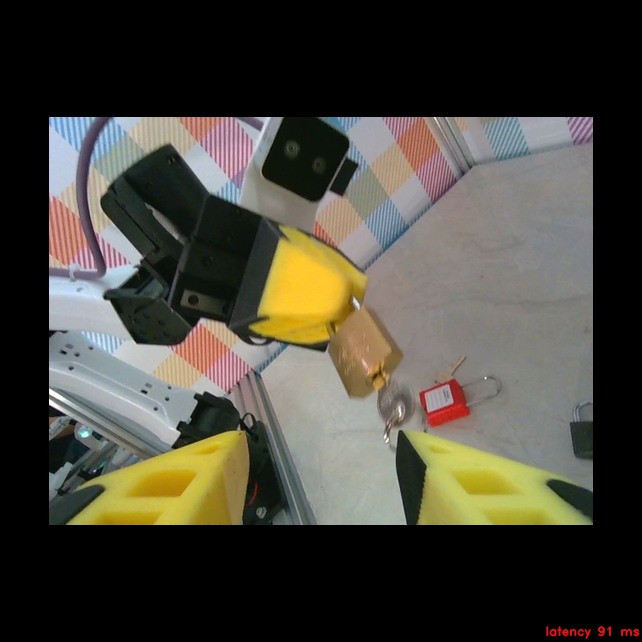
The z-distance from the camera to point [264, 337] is 0.18 m.
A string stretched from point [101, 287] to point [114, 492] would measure 0.29 m.
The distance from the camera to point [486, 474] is 0.07 m.
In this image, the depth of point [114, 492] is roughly 0.06 m.
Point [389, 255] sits 0.75 m from the camera.
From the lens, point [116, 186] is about 0.21 m away.
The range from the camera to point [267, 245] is 0.15 m.
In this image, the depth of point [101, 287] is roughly 0.30 m.
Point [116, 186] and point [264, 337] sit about 0.14 m from each other.
